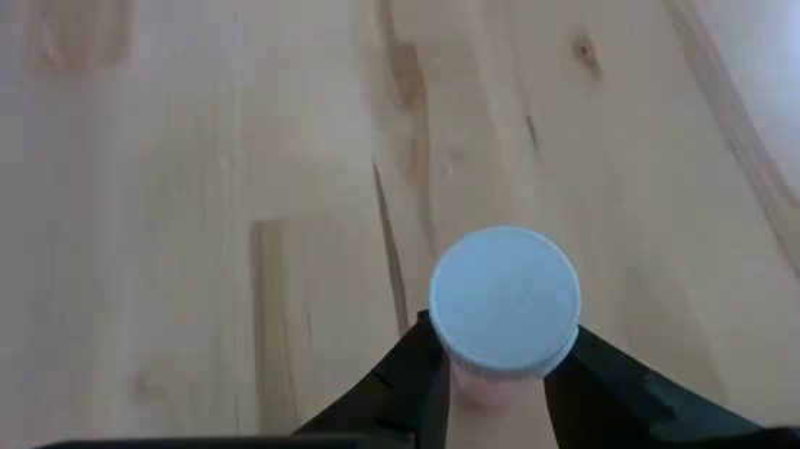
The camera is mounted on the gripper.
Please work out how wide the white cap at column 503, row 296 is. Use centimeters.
2.6 centimeters
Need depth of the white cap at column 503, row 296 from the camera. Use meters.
0.080 meters
